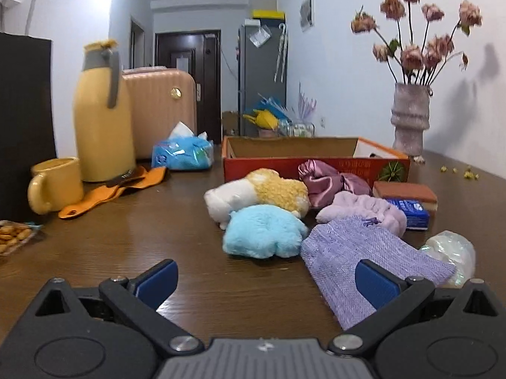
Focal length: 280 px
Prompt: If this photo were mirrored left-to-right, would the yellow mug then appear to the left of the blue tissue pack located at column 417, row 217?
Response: no

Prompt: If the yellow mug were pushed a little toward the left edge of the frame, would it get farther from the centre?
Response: yes

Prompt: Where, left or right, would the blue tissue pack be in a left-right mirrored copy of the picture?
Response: left

